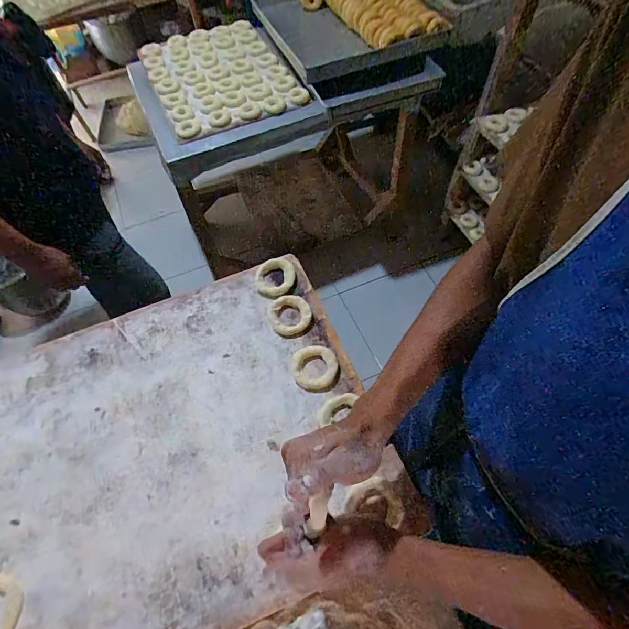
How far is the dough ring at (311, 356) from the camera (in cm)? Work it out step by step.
Edge pixels: (292, 368), (339, 368)
Actual size ~ 6.2 cm
Apparent size = 339 - 292 = 47 px
Focal length ~ 400 px
Distance from the camera = focal length * actual size / apparent size = 400 * 6.2 / 47 = 52.8 cm
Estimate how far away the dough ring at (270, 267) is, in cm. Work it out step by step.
Edge pixels: (275, 257), (275, 298)
Actual size ~ 6.1 cm
Apparent size = 298 - 257 = 41 px
Distance from the camera = focal length * actual size / apparent size = 400 * 6.1 / 41 = 59.5 cm
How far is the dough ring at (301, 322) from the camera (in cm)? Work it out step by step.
Edge pixels: (269, 316), (313, 316)
Actual size ~ 6.1 cm
Apparent size = 313 - 269 = 44 px
Distance from the camera = focal length * actual size / apparent size = 400 * 6.1 / 44 = 55.5 cm
